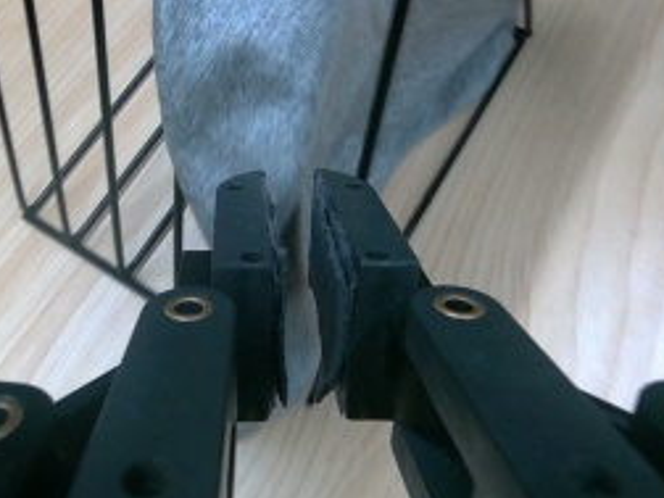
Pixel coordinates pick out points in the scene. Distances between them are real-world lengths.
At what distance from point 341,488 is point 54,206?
17.8 cm

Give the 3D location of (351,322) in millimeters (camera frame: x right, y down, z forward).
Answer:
(3, 11, 84)

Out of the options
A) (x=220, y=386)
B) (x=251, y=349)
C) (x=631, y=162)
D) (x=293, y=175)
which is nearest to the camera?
(x=220, y=386)

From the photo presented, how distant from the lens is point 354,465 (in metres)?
0.21

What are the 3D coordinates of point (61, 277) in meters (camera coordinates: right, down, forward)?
(-0.121, 0.013, 0.243)

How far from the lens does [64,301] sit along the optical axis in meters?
0.24

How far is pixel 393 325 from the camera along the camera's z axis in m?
0.08

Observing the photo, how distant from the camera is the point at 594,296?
0.23 metres

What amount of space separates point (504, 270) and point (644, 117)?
0.09 meters

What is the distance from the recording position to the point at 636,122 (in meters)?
0.26

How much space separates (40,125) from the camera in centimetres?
27.6

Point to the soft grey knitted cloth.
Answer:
(280, 59)

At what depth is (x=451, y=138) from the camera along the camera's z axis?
0.26 metres

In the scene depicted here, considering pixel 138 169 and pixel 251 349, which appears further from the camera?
pixel 138 169

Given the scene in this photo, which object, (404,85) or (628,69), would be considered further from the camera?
(628,69)

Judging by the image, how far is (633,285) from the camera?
0.23 m

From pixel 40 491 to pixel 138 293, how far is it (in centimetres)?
19.4
